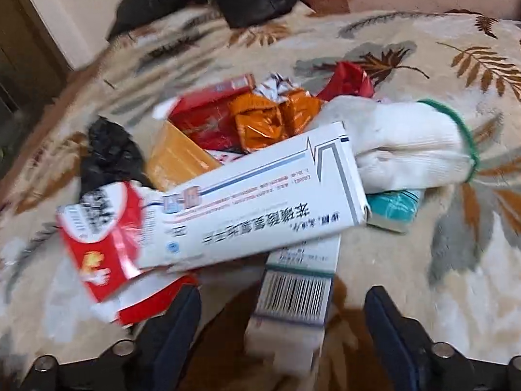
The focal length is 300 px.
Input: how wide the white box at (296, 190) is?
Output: approx. 4.9cm
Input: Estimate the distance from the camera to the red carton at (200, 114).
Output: approx. 22.0cm
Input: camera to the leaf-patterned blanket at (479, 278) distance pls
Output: approx. 14.3cm
